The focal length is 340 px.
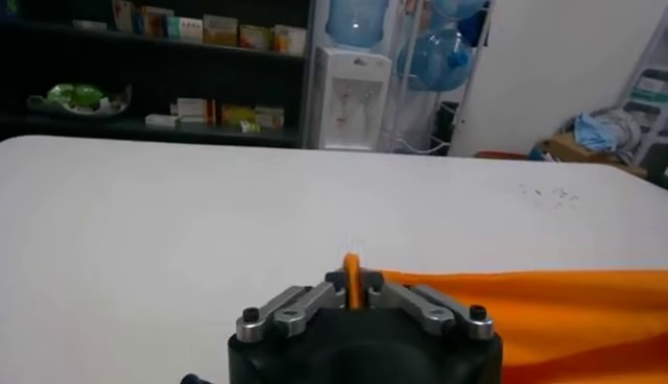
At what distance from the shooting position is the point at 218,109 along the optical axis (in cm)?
174.7

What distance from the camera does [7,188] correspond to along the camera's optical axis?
1.324 feet

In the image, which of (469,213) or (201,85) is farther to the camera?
(201,85)

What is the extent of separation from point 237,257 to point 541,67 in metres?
2.351

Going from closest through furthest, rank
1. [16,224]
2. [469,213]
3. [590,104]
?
[16,224] < [469,213] < [590,104]

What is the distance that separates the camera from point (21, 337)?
9.78 inches

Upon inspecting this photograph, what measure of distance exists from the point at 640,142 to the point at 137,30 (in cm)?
298.1

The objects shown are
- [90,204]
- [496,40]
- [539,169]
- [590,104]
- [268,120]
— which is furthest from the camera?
[590,104]

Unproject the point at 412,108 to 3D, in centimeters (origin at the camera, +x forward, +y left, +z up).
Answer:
(205.0, -45.2, 52.2)

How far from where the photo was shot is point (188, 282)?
0.315 metres

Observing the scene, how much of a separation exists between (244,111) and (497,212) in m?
1.504

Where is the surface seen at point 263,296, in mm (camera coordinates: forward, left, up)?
(312, 67, -92)

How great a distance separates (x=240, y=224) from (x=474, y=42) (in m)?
1.607

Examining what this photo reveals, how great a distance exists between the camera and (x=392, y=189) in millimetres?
536

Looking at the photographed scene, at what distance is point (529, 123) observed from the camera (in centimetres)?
225.3

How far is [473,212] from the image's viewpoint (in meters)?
0.504

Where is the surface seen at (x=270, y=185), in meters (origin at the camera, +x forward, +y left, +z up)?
(0.498, 0.096, 0.015)

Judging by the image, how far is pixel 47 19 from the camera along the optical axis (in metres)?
1.506

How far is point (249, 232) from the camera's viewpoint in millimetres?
393

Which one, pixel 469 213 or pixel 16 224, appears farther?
pixel 469 213

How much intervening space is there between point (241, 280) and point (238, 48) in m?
1.388

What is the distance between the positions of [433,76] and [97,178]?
1.447 meters
